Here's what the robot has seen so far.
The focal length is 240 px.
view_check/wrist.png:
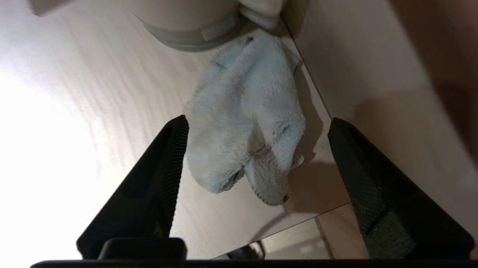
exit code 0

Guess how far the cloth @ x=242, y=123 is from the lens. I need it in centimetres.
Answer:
22.9
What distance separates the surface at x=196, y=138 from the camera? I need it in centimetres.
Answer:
25.7
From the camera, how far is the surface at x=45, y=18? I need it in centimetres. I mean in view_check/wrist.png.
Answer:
32.0
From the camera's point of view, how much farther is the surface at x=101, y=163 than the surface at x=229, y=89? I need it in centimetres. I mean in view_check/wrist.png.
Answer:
7.7
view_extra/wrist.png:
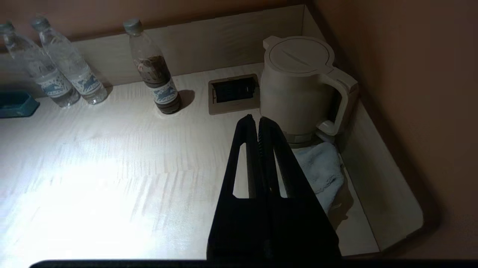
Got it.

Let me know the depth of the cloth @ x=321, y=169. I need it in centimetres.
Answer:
40.0
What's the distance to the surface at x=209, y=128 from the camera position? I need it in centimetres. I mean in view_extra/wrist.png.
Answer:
58.1
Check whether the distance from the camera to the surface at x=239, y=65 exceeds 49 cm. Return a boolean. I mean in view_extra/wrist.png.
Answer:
true
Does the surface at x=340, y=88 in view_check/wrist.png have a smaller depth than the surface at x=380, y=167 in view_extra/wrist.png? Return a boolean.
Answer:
true
